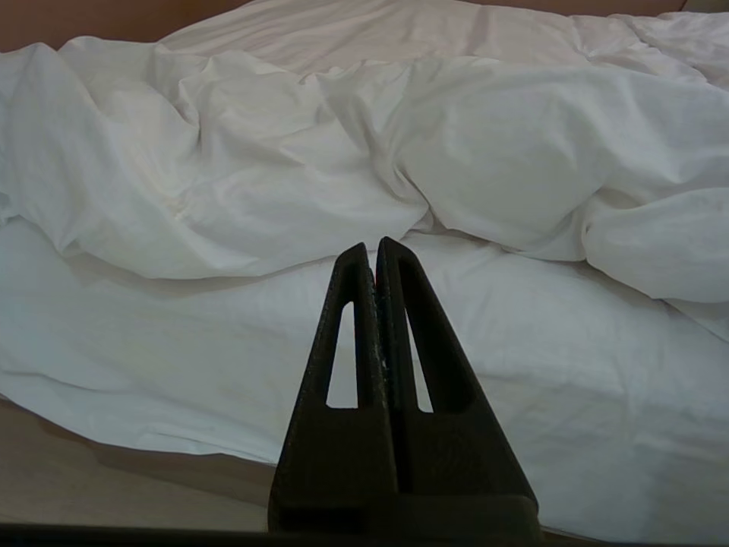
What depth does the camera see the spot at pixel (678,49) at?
130.9 cm

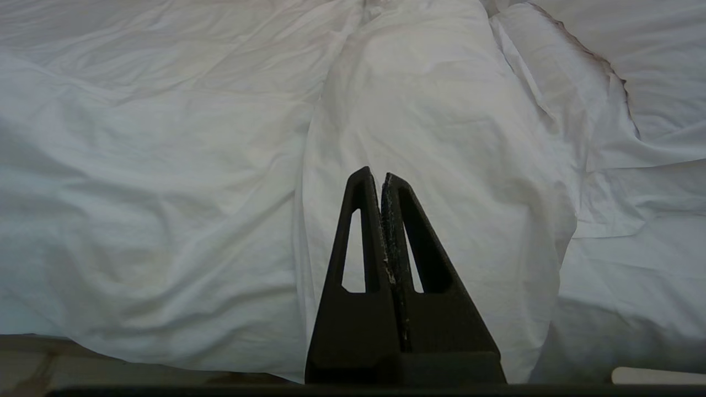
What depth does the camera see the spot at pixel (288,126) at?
51.0 cm

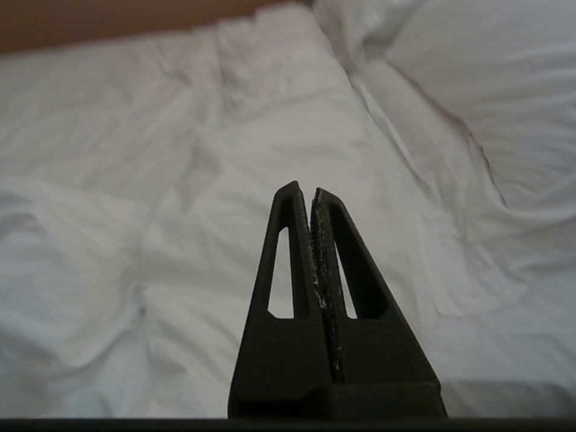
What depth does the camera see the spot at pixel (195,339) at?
42.0 cm

